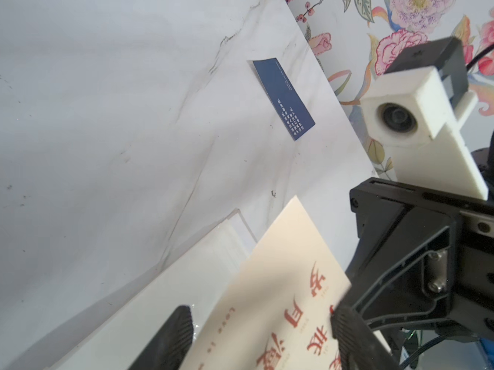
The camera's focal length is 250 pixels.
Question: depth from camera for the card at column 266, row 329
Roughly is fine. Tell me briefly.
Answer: Roughly 9 cm.

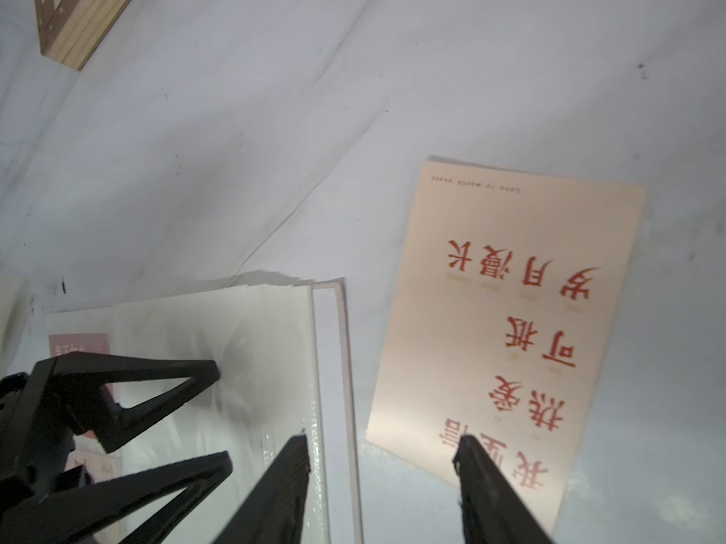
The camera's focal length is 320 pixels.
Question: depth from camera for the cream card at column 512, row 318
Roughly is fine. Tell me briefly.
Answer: Roughly 15 cm.

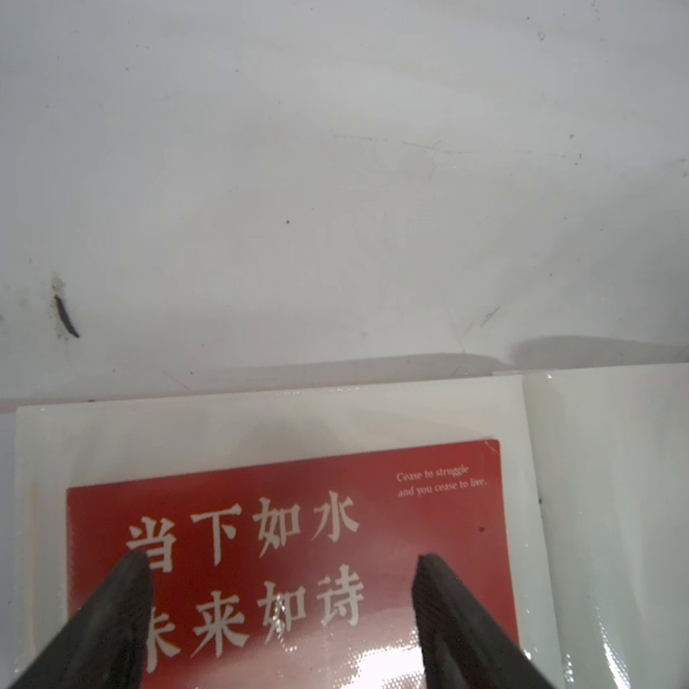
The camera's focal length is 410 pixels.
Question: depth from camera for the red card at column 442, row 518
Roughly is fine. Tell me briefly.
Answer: Roughly 14 cm.

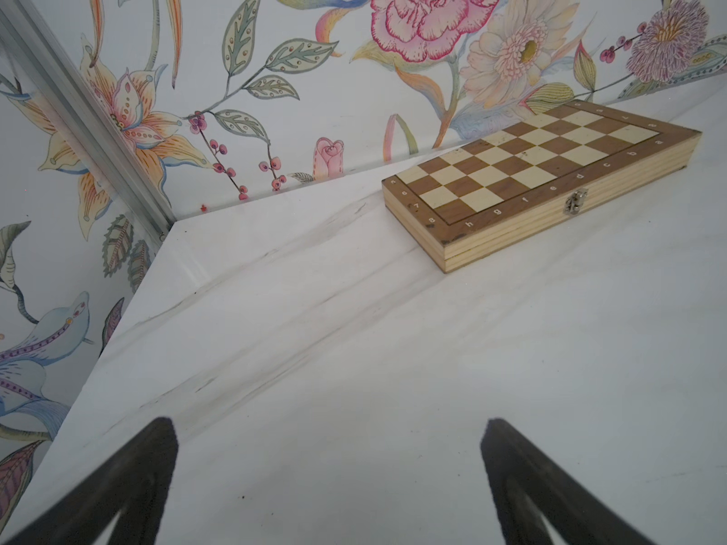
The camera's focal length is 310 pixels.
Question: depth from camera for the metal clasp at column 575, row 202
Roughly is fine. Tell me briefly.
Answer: Roughly 25 cm.

